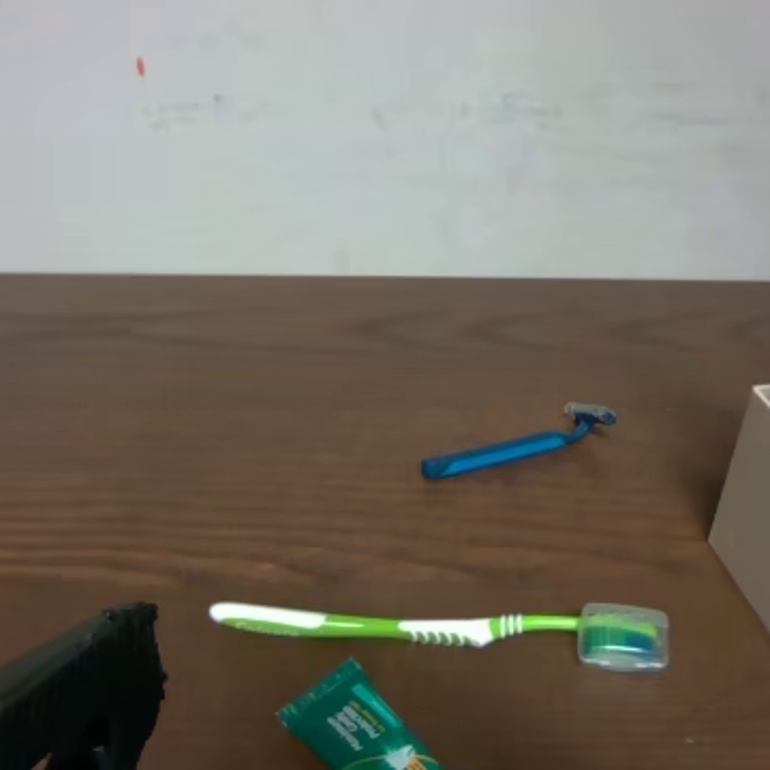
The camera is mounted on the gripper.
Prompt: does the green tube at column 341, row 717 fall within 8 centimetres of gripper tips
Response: no

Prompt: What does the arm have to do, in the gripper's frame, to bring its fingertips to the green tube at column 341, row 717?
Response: left 4.9 centimetres, then down 14.8 centimetres, then forward 10.2 centimetres

